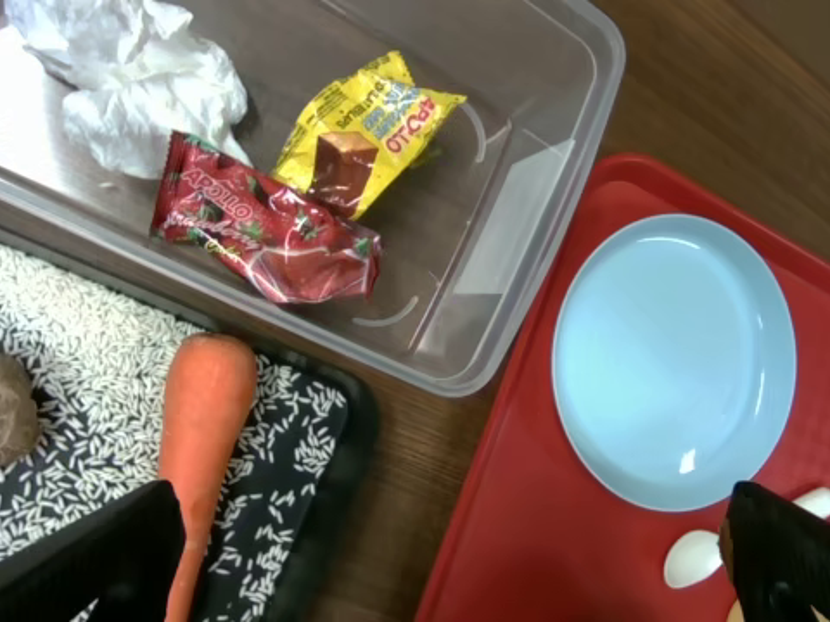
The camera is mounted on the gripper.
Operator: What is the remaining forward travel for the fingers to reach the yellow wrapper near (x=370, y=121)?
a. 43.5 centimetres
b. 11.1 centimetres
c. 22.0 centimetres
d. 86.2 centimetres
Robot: c
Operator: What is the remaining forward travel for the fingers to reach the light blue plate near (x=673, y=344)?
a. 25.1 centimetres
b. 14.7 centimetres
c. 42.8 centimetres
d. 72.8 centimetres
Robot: a
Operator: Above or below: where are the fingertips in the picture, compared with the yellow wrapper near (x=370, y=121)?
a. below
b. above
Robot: a
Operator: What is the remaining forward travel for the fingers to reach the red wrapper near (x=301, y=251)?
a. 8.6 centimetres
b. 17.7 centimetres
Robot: b
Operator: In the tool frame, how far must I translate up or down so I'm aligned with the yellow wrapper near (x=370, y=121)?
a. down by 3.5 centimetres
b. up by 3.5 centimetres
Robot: b
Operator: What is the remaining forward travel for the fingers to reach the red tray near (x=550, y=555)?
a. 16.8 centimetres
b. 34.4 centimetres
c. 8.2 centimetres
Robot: a
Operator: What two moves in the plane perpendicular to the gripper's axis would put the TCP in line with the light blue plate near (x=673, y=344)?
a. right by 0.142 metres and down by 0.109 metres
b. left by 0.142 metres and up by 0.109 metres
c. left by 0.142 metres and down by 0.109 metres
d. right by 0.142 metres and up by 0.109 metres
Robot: a
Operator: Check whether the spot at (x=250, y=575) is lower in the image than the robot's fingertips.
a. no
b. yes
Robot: b
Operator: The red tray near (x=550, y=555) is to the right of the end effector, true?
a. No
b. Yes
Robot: b
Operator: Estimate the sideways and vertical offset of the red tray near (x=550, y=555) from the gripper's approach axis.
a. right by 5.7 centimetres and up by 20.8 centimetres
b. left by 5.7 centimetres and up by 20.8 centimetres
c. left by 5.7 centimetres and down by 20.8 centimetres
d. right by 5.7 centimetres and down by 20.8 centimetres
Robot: d
